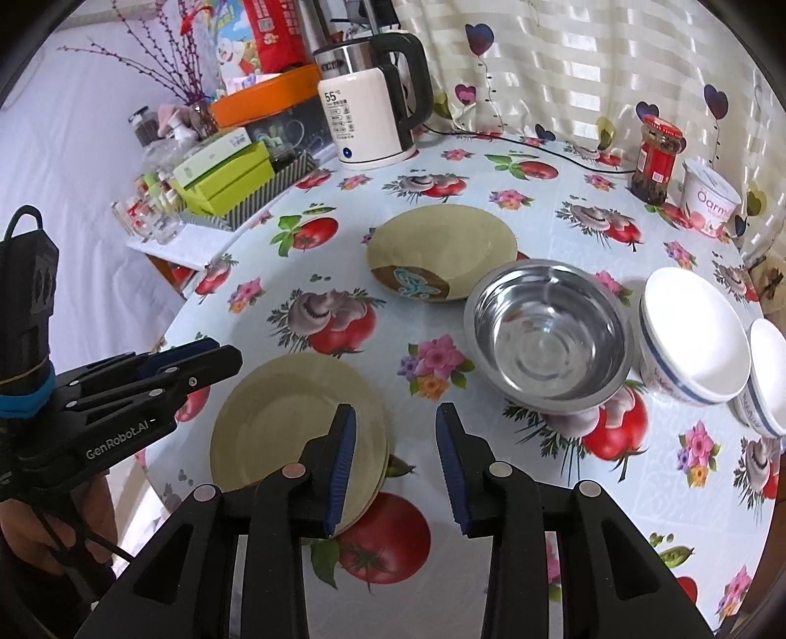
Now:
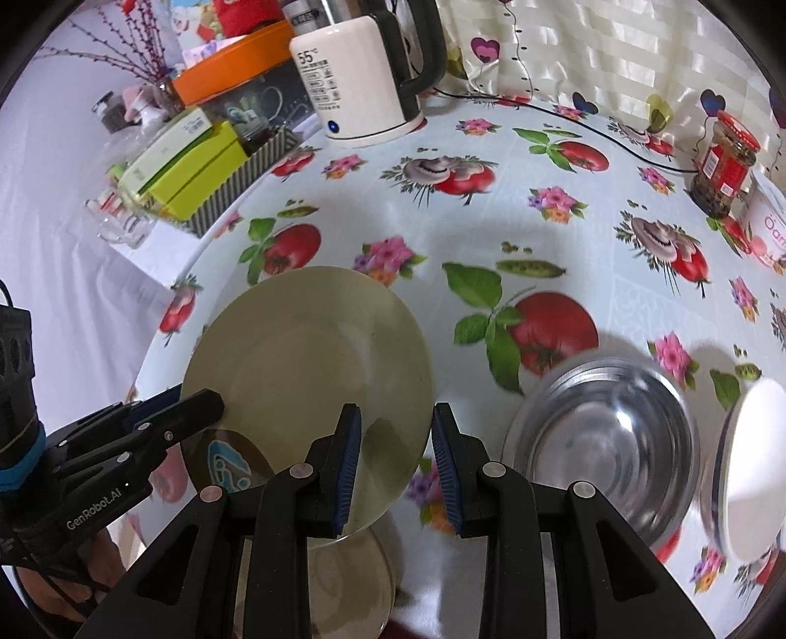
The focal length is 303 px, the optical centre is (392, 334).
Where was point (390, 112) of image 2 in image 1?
[391, 143]
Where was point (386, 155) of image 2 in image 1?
[387, 175]
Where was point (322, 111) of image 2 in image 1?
[339, 140]
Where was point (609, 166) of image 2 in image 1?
[558, 175]
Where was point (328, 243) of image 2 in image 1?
[343, 227]
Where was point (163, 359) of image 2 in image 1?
[198, 313]
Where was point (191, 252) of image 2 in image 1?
[226, 240]
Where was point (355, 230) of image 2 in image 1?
[363, 219]
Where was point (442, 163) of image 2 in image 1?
[428, 178]
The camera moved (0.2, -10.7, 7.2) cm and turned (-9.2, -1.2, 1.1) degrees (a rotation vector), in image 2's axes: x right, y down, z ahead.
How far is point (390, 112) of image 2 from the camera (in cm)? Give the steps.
Match in image 1: (391, 143)
Lens distortion: too large to triangulate
Estimated depth ≈ 30.5 cm
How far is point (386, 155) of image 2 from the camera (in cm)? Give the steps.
Match in image 1: (387, 175)
Lens distortion: too large to triangulate
Estimated depth ≈ 31.9 cm
